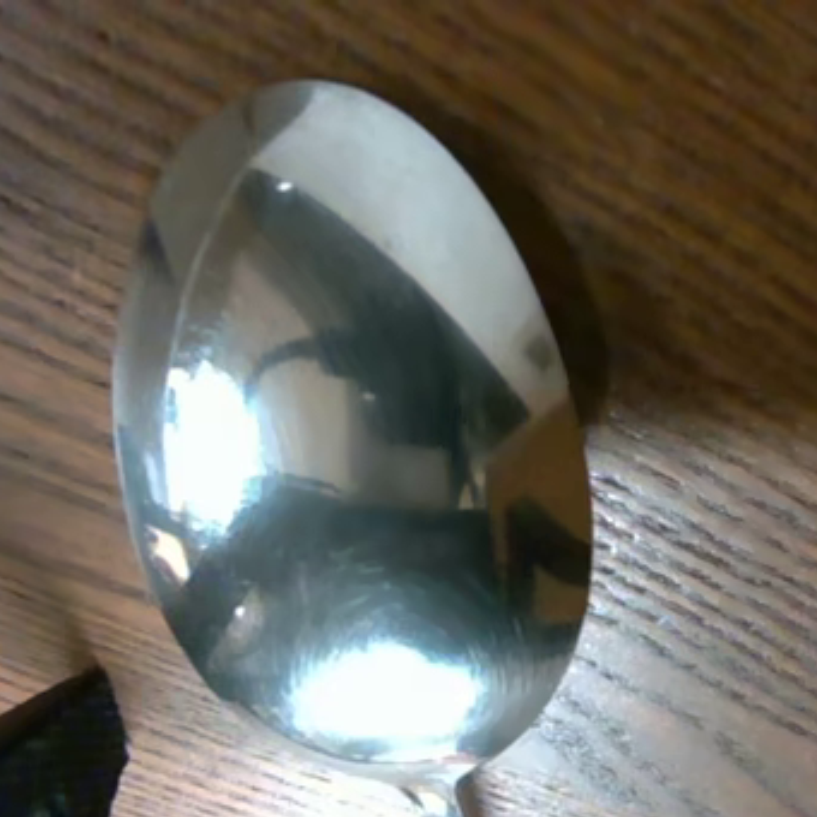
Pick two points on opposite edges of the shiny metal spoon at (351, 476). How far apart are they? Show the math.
Physical size ≈ 4.3 cm
Edges: (127, 514), (580, 439)
Size in pixels = √((580 − 127)² + (514 − 439)²) = 459 px
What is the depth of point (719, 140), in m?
0.064
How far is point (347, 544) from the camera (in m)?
0.068
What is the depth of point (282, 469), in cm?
6.7
